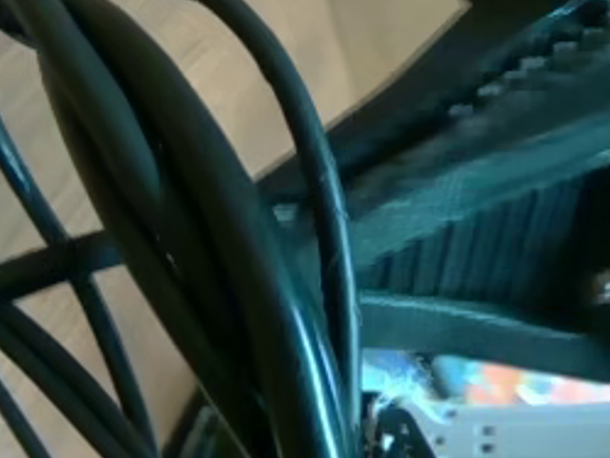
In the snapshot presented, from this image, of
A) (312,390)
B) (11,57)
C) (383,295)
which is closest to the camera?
(312,390)

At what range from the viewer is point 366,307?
0.382 ft

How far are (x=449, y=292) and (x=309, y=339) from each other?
5.2 cm

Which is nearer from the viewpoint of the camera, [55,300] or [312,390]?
[312,390]

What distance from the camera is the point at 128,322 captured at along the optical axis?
54.9 cm

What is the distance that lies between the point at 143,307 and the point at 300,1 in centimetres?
43.8

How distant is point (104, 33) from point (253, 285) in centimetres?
3.3

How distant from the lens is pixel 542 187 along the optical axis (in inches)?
4.43

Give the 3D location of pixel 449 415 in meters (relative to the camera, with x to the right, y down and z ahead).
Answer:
(0.085, 0.107, 0.468)

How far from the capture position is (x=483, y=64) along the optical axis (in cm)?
12.0

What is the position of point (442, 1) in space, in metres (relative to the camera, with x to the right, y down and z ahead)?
(0.161, -0.266, 0.905)

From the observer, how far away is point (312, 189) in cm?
10.3

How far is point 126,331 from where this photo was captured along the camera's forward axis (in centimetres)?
54.6

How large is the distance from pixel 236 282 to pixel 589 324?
0.251 ft

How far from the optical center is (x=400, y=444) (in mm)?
81

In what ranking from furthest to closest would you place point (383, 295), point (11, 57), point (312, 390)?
point (11, 57), point (383, 295), point (312, 390)

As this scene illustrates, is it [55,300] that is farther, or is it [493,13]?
[55,300]

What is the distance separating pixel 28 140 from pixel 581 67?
410mm

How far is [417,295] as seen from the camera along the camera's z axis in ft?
0.398

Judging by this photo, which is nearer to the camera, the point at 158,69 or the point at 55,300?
the point at 158,69

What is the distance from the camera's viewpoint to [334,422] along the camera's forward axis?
7.6 centimetres

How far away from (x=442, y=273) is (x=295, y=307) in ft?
0.158

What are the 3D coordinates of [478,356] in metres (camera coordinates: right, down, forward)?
(0.028, 0.020, 0.129)
